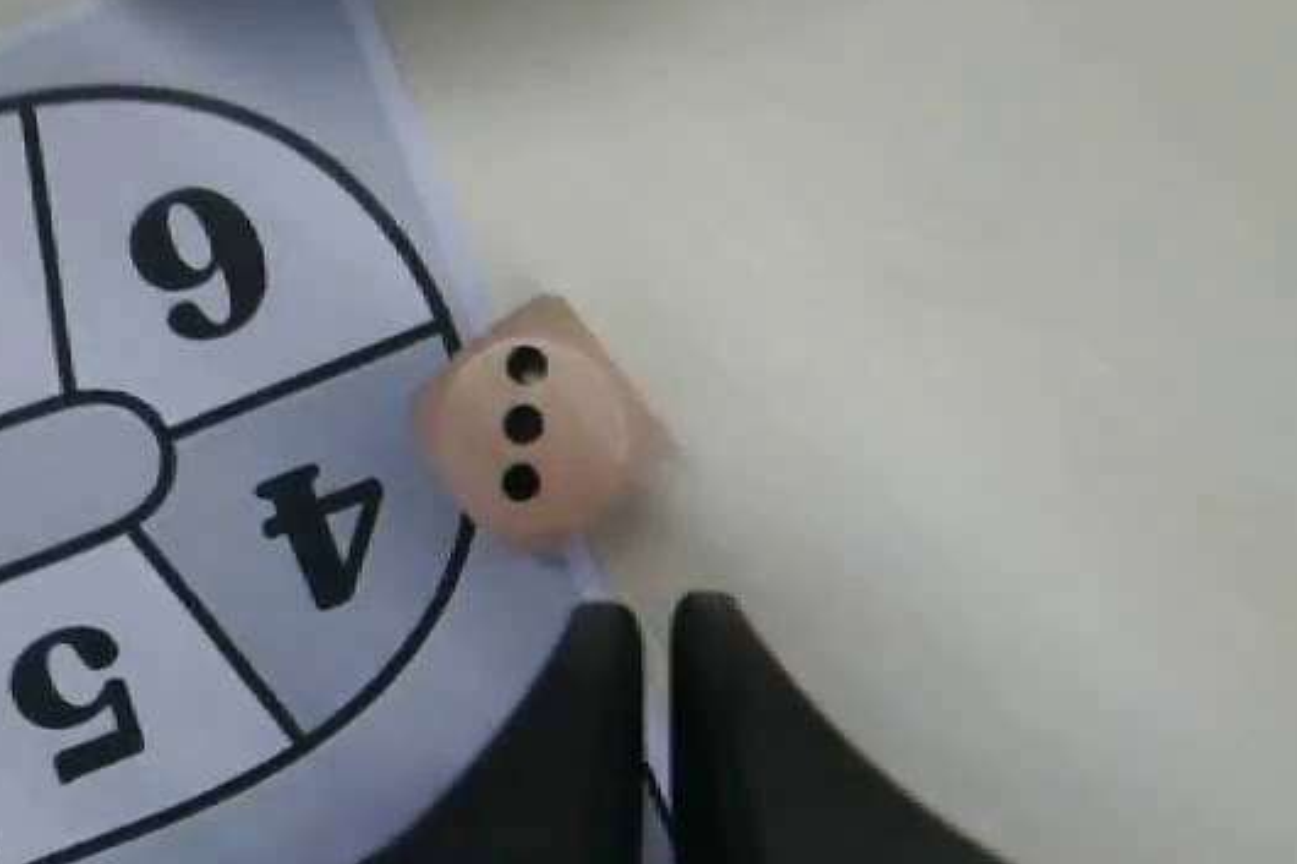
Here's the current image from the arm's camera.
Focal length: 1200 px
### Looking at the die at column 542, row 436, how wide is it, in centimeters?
I'd say 2.8 centimeters.

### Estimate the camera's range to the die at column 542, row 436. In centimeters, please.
I'd say 16.5 centimeters.

